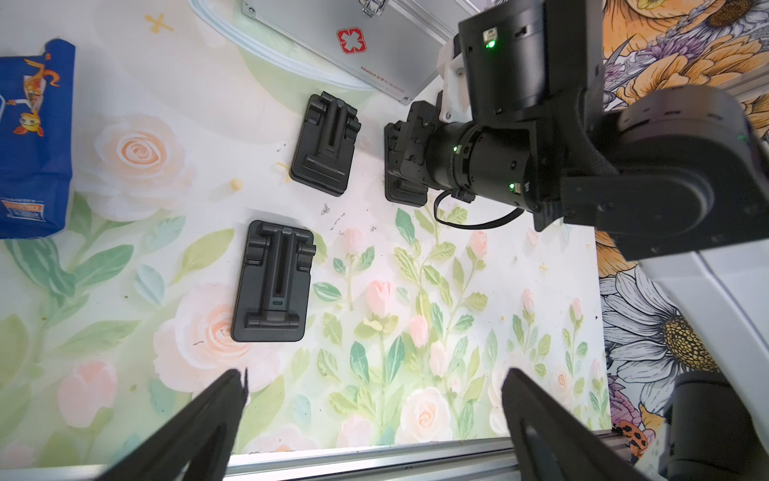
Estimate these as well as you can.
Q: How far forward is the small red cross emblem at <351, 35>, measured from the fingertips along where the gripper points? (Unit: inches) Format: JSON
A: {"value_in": 13.5}
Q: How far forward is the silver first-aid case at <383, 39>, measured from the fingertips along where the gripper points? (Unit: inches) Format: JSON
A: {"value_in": 13.5}
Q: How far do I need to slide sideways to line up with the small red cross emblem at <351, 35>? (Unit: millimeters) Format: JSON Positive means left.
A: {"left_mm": 31}
